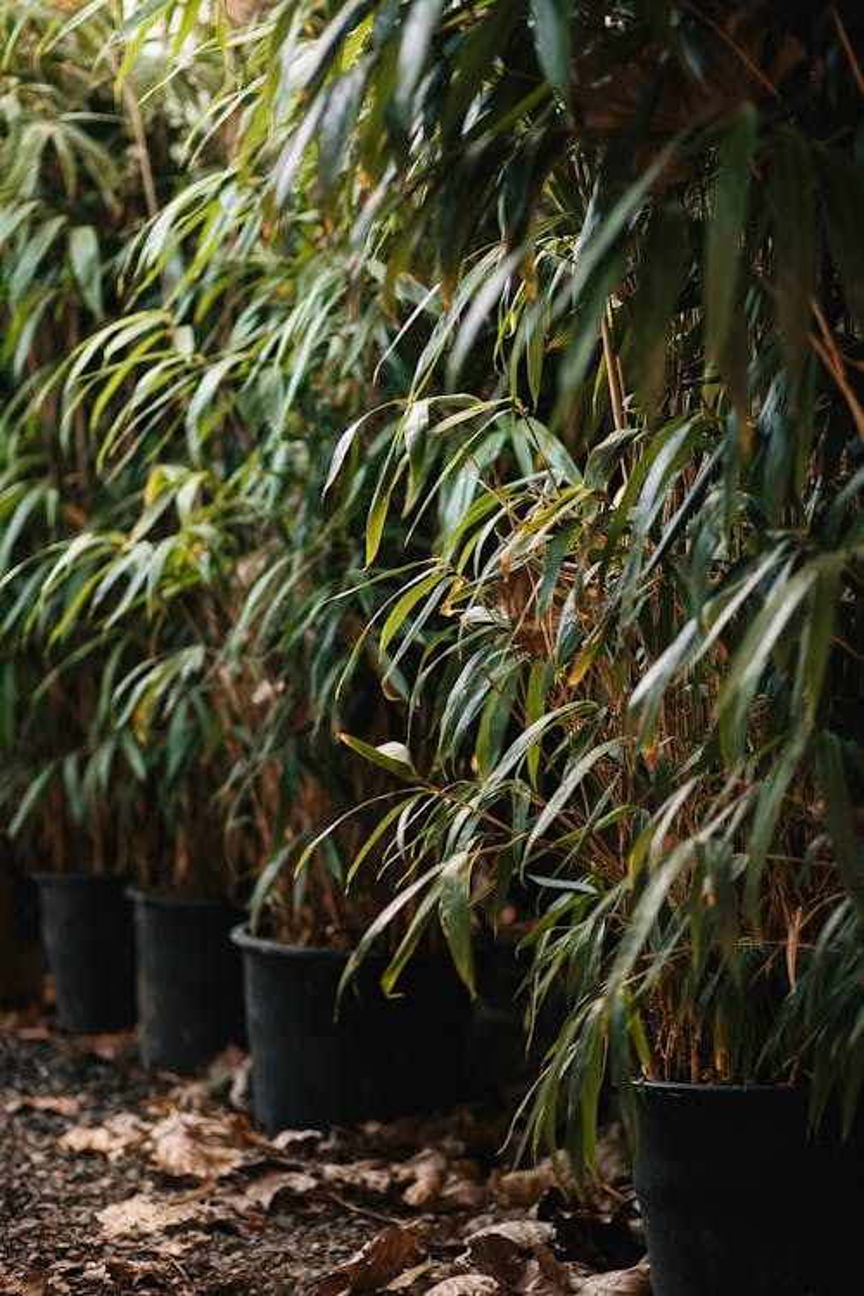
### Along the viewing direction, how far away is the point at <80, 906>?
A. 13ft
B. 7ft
A

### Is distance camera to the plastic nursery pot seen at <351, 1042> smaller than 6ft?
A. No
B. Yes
A

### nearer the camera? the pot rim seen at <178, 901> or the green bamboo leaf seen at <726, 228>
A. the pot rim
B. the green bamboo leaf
B

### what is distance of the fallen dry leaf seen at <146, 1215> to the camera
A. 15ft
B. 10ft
B

